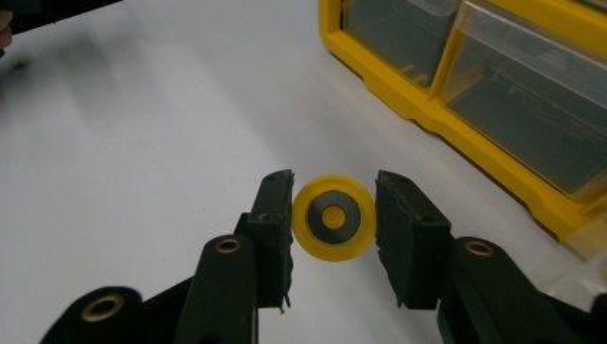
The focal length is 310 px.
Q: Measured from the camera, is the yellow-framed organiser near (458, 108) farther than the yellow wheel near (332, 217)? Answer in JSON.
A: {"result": true}
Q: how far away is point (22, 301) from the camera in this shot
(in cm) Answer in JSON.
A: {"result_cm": 20.4}
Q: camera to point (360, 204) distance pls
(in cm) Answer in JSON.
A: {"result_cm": 8.6}
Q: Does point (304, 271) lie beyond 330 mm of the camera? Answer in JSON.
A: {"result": false}
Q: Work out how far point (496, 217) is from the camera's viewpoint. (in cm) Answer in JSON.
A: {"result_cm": 21.2}
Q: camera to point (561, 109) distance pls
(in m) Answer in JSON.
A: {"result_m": 0.170}
